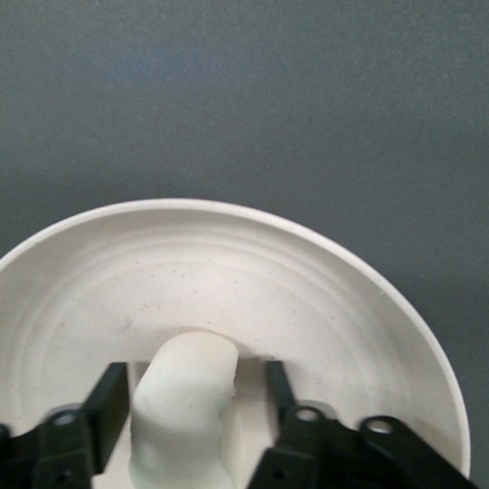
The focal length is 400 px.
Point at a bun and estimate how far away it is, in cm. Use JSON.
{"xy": [183, 406], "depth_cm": 12.9}
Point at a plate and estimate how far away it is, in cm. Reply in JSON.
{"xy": [199, 266], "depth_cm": 15.2}
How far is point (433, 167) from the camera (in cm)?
13.8
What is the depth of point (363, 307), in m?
0.141
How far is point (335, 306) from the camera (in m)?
0.146
